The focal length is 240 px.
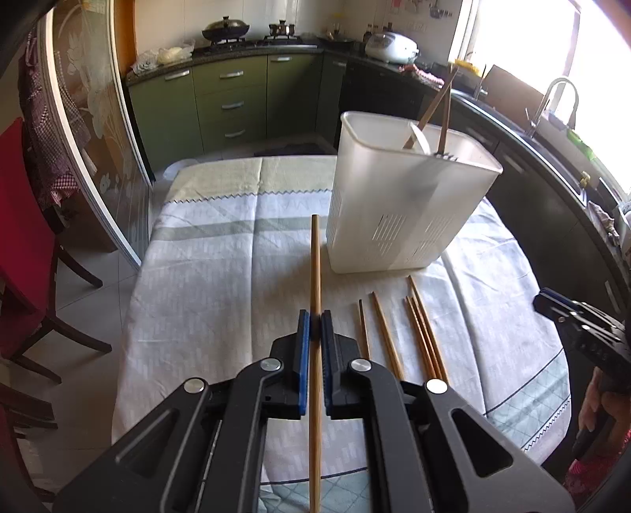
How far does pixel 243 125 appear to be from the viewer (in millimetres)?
1455

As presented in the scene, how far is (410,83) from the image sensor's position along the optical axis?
0.828m

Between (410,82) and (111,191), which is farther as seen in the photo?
(410,82)

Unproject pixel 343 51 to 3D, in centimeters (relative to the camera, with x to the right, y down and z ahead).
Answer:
(19.3, -134.8, 114.5)

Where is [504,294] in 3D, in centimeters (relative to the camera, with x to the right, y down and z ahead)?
(28.1, 5.2, 27.3)

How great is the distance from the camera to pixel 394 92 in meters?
0.938

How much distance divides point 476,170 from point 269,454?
11.57 inches

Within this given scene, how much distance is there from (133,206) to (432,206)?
1.246 meters

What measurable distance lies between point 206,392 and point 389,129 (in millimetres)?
221

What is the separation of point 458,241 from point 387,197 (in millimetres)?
220

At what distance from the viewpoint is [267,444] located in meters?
0.163

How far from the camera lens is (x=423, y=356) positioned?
0.220 m

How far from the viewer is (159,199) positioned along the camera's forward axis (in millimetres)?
1315

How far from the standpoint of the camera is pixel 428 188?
170 millimetres

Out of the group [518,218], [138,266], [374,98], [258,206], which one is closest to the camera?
[258,206]

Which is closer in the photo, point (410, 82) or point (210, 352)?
point (210, 352)

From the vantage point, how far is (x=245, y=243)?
285 millimetres
